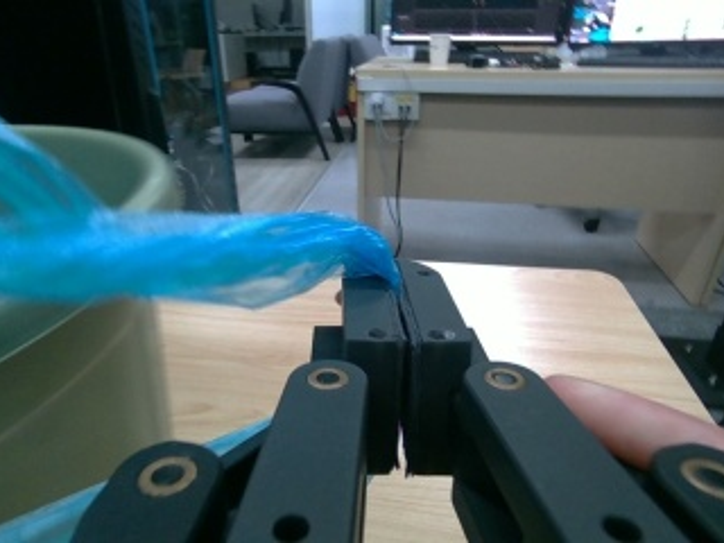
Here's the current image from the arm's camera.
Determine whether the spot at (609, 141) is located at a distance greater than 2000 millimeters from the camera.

No

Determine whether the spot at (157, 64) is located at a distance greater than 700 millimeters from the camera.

Yes

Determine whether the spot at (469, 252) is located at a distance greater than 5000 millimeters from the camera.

No

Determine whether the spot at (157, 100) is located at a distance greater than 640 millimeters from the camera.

Yes

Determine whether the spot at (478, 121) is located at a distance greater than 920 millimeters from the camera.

Yes

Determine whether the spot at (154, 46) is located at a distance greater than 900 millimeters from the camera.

Yes

